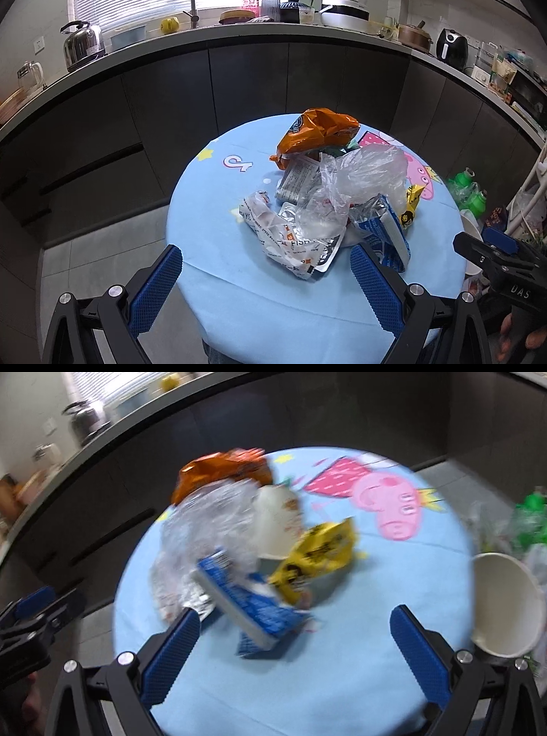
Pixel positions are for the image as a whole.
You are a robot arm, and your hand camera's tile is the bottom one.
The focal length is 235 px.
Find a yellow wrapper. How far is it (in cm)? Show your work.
Pixel: (319, 555)
Edge pixels: (276, 591), (353, 525)
Size in pixels = √((353 - 276)² + (591 - 525)²) = 101 px
Real size ≈ 10.5 cm
Depth = focal length · real size / size in pixels = 235 · 10.5 / 101 = 24.4 cm
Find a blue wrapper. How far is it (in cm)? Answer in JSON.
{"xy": [250, 605], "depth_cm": 19.4}
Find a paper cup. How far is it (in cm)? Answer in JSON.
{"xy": [279, 520], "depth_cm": 25.6}
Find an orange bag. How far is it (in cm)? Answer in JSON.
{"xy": [223, 471], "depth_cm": 28.2}
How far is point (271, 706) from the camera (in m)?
0.177
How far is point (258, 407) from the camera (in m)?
0.770
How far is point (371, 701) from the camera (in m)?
0.161
